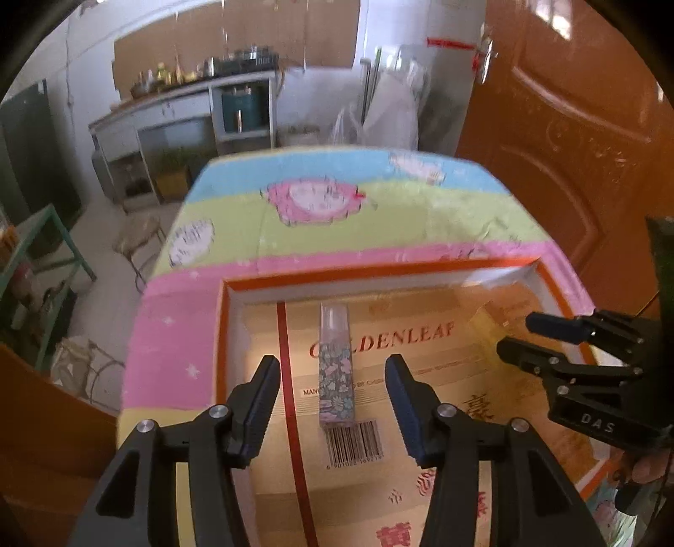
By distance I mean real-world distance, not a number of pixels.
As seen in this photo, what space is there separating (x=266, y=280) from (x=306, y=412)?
0.091m

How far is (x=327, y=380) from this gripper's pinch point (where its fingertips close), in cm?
1.7

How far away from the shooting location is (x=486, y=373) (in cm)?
16.4

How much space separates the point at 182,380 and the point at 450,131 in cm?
151.9

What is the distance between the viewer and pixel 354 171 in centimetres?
34.5

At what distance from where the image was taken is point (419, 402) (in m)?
0.083

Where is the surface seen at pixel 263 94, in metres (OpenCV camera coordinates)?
(-0.398, -1.115, 1.079)

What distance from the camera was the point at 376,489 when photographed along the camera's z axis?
0.118 m

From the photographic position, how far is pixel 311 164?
0.354 m

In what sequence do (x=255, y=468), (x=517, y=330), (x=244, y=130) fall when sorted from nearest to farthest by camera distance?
(x=255, y=468) < (x=517, y=330) < (x=244, y=130)

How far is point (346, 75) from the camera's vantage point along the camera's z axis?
1289 millimetres

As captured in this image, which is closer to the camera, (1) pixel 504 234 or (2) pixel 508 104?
(1) pixel 504 234

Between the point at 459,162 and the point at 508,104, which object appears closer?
the point at 459,162

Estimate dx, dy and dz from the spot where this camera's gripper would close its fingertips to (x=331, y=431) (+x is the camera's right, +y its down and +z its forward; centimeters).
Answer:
(-0.2, 4.8, 0.9)

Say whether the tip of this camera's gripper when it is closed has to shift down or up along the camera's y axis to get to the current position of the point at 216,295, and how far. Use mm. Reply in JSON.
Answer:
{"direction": "up", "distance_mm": 34}

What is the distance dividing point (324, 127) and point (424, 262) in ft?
5.804

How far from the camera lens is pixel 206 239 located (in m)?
0.242

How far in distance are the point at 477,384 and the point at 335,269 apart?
0.436ft

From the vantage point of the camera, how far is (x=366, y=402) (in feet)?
0.499

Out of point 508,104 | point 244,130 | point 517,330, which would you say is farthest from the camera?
point 244,130

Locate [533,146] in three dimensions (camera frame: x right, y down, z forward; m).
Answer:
(0.543, -0.404, 0.460)

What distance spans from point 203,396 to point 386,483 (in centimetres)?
12.8

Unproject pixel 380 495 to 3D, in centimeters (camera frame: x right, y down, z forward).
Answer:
(2.7, 11.8, 11.6)

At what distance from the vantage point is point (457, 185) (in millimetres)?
354

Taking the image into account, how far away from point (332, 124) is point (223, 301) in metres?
1.836

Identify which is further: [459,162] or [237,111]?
[237,111]

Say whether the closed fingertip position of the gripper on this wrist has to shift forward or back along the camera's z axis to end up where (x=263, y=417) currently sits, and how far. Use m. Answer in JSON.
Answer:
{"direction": "back", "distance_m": 0.044}
